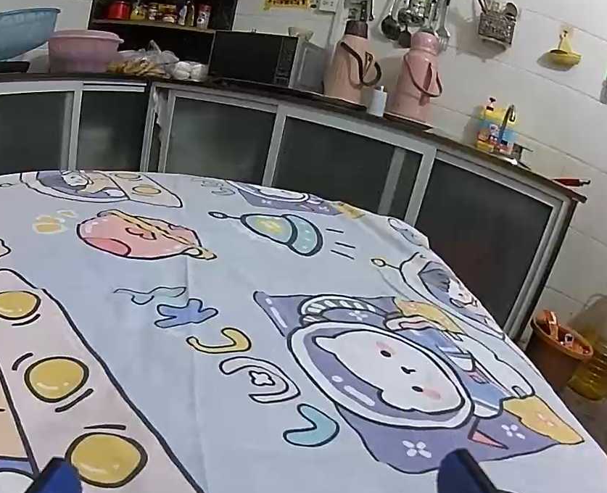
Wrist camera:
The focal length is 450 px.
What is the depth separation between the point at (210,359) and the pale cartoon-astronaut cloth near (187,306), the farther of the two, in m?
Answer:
about 0.071 m
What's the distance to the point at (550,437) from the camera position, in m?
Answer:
about 0.332 m
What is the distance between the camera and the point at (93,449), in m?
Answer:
about 0.211 m
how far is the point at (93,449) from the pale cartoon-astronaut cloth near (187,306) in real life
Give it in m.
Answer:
about 0.193 m
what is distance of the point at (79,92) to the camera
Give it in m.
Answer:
about 1.565 m
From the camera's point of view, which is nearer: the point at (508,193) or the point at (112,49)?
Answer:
the point at (508,193)
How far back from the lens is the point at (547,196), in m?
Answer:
about 1.298 m
